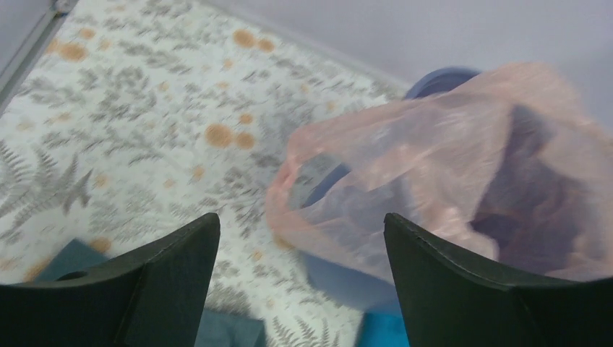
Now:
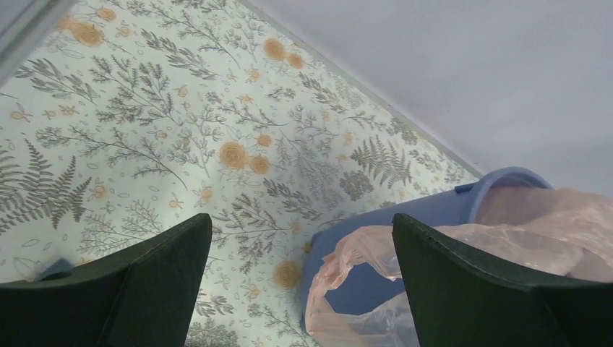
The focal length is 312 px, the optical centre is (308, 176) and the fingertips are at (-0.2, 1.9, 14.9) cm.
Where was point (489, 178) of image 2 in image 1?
[424, 78]
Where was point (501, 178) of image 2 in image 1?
[435, 79]
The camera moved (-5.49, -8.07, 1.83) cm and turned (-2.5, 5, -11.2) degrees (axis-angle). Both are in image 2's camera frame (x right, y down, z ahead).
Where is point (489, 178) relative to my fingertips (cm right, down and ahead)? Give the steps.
Match in image 1: (424, 78)
Lens distortion: small
Corrected for the turn = (424, 78) rotated by (2.5, -5, 11.2) degrees = (413, 88)
Shift in y = 88 - 178 = -90 px
Pixels from centre = 88 - 176 = -88 px
Depth = (focal length * move down - pixels from centre * move ahead) / shift = (312 * (-8.07) - (-88) * 1.83) / (-90) = (-2517.84 - (-161.04)) / (-90) = -2356.8 / (-90) = 26.2 cm
Right of the camera ~ 15.4 cm
Down from the camera ~ 0.1 cm
Offset = (right, down, depth) - fingertips = (15.4, 0.1, 26.2) - (-0.2, 1.9, 14.9) = (15.6, -1.8, 11.3) cm
Between the fingers? no
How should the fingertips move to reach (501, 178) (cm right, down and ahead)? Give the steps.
Match in image 1: (435, 79)
Lens distortion: small
Corrected for the turn = (435, 79) rotated by (2.5, -5, 11.2) degrees = (423, 91)
Shift in y = 91 - 178 = -87 px
Pixels from centre = 91 - 176 = -85 px
Depth = (focal length * move down - pixels from centre * move ahead) / shift = (312 * (-8.07) - (-85) * 1.83) / (-87) = (-2517.84 - (-155.55)) / (-87) = -2362.29 / (-87) = 27.2 cm
Right of the camera ~ 17.1 cm
Down from the camera ~ 0.1 cm
Offset = (right, down, depth) - fingertips = (17.1, 0.1, 27.2) - (-0.2, 1.9, 14.9) = (17.3, -1.8, 12.3) cm
Between the fingers? no
